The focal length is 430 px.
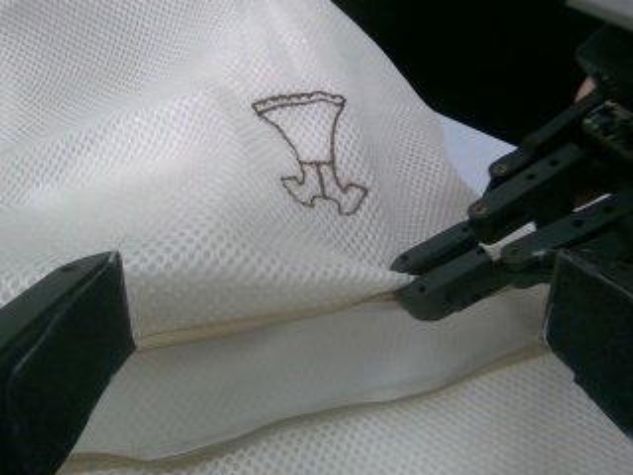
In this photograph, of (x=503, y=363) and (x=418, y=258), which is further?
(x=503, y=363)

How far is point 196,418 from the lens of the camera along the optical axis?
179 millimetres

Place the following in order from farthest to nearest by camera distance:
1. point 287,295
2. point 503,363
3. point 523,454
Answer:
point 503,363 > point 523,454 > point 287,295

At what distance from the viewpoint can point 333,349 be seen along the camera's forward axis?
0.207 m

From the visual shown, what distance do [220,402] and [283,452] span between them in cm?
3.4

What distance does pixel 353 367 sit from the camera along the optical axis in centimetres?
20.4

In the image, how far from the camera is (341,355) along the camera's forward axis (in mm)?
207

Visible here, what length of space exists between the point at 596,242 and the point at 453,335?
0.091 metres

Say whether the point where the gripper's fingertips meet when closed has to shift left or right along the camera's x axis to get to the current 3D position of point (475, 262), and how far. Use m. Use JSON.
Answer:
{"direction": "right", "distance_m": 0.058}

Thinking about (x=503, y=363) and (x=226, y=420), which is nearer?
(x=226, y=420)

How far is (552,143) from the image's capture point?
18.1 centimetres

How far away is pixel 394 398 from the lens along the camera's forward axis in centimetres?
19.7

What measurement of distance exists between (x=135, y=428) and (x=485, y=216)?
0.167 metres

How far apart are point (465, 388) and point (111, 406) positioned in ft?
0.525

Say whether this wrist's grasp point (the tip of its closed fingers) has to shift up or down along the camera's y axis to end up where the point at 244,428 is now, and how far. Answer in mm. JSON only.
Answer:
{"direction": "down", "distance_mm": 73}

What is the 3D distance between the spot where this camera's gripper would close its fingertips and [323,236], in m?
0.080

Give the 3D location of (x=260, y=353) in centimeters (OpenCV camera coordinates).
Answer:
(-2.6, 5.4, 19.8)

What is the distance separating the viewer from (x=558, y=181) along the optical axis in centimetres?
17.4

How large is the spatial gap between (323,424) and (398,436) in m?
0.033

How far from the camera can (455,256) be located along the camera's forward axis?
183mm

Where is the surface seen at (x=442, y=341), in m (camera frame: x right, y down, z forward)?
(0.064, 0.053, 0.223)

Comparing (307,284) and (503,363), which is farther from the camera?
(503,363)

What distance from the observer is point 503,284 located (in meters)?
0.171

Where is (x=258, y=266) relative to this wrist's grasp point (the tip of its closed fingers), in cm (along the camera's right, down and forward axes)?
(-2.4, 0.3, 3.8)

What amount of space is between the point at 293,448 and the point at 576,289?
139 mm

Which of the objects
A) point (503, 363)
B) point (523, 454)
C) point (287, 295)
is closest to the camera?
point (287, 295)

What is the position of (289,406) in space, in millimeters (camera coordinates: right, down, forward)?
(-12, 74, 187)
